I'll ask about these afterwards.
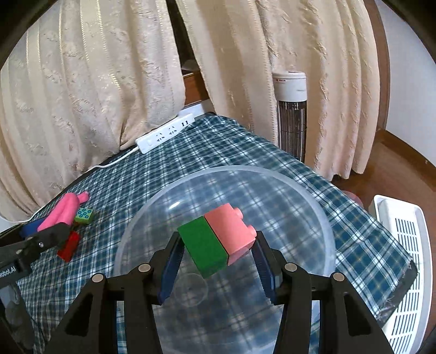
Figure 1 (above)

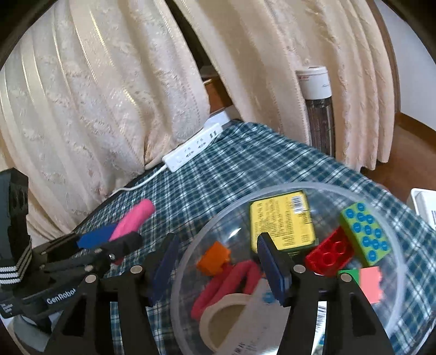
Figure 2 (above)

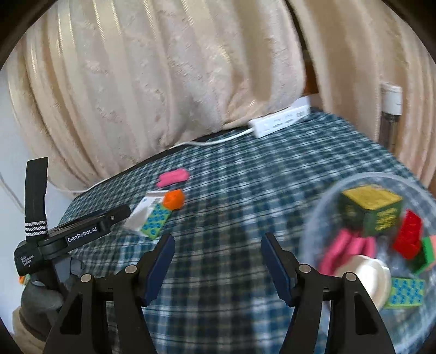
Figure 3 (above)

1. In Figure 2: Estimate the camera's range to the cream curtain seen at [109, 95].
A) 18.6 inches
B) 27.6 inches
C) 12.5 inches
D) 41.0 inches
C
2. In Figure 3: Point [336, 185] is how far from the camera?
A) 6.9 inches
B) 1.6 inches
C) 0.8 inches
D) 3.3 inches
A
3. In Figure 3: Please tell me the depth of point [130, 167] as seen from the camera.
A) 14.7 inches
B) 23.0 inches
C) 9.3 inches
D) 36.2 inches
B
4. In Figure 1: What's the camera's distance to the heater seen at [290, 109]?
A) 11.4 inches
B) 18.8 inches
B
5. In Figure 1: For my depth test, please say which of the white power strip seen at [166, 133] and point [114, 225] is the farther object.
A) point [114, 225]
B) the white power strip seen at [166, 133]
B
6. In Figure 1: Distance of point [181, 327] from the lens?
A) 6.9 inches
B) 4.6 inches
B
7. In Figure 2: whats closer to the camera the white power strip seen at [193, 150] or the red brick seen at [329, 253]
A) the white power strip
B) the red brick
B
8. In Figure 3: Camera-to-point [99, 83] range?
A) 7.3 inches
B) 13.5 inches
B
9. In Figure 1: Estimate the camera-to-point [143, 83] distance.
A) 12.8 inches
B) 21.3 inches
A
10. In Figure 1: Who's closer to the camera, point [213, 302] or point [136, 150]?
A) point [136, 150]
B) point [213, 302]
B
